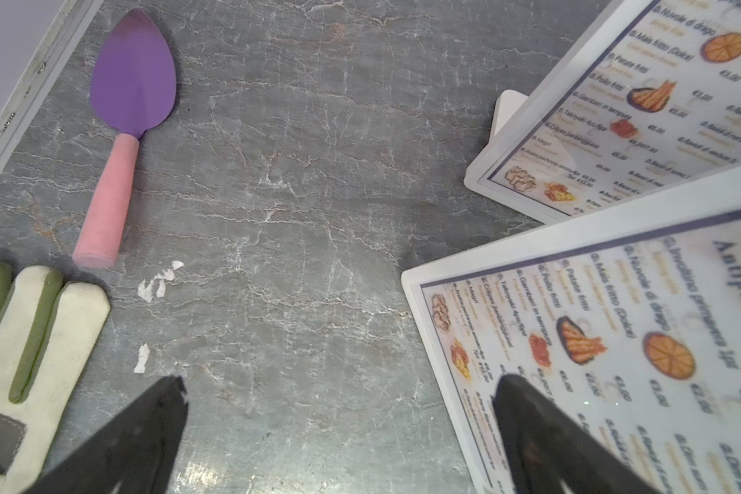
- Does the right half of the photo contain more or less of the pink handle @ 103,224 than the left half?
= less
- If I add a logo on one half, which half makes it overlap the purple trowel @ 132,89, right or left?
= left
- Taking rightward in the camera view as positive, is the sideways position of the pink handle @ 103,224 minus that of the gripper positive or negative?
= negative
